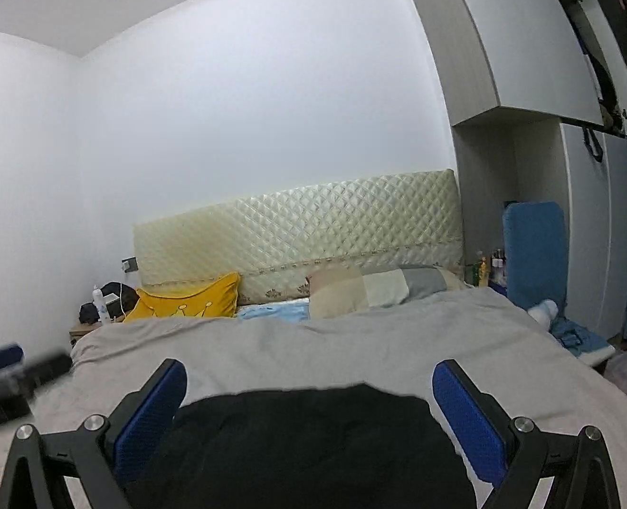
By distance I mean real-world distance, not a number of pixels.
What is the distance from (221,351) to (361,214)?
2.790 feet

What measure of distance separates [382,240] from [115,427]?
1.339 meters

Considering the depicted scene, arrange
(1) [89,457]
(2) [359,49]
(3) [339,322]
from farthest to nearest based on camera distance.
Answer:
(2) [359,49] → (3) [339,322] → (1) [89,457]

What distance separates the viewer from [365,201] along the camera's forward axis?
1322 mm

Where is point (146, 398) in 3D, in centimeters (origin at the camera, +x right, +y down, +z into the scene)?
(-5.5, 4.6, 7.6)

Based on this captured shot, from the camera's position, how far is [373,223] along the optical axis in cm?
133.2

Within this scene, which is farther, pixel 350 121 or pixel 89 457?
pixel 350 121

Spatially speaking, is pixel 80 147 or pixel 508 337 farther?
pixel 80 147

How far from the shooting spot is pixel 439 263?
4.388 ft

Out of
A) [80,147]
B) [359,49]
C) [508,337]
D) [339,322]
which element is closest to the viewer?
[508,337]

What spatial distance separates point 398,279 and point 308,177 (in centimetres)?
65.1

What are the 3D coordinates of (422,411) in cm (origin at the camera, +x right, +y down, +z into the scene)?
(18.7, 26.3, 41.8)

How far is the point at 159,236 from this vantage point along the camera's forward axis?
1.417 meters

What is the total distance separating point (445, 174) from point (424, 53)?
70.4 cm

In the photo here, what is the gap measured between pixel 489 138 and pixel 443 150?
27.1 cm

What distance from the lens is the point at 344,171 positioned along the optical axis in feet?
4.519

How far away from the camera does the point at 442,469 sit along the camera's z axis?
10.73 inches

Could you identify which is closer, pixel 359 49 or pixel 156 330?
pixel 156 330

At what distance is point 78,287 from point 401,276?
6.057 ft

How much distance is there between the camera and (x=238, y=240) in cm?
139.3

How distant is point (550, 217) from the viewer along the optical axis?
88.4 centimetres

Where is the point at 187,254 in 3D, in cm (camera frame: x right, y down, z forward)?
(-65.1, -0.8, 141.6)

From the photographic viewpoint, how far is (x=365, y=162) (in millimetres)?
1366
